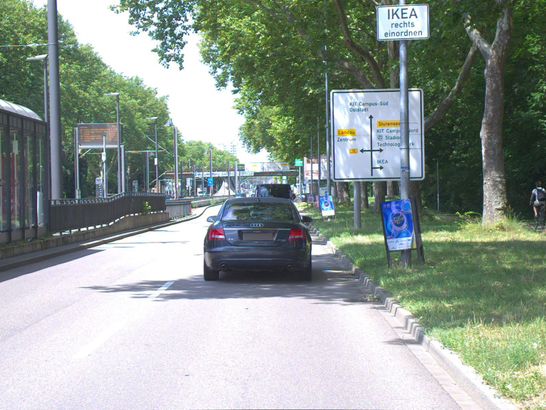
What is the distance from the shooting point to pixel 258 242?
739 inches

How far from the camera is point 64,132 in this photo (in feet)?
108

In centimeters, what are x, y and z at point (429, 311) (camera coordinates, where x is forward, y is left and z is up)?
(1420, -191, -128)

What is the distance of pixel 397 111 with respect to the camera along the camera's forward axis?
135ft

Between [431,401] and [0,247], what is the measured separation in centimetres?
1600

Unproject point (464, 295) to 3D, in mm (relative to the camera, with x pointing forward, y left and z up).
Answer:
(15422, -2529, -1188)

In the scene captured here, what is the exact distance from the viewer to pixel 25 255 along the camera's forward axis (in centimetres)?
2464

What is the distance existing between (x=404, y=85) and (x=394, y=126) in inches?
276

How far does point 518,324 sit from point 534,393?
4.17 metres

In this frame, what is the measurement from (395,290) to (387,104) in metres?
25.3

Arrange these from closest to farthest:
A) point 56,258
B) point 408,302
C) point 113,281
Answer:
point 408,302
point 113,281
point 56,258

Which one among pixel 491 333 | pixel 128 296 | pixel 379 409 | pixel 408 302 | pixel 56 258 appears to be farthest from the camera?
pixel 56 258

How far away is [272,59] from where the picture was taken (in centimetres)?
5370

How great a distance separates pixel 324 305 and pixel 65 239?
1508cm

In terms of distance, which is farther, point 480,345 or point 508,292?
point 508,292

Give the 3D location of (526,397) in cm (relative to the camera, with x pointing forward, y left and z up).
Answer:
(825, -179, -135)

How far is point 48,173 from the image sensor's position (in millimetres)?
28044

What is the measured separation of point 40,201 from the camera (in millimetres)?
27347

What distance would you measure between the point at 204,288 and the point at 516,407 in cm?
1163

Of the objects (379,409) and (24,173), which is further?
(24,173)

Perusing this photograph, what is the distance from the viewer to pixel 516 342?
36.4 ft

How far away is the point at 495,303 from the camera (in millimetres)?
14337

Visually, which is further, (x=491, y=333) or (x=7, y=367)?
(x=491, y=333)
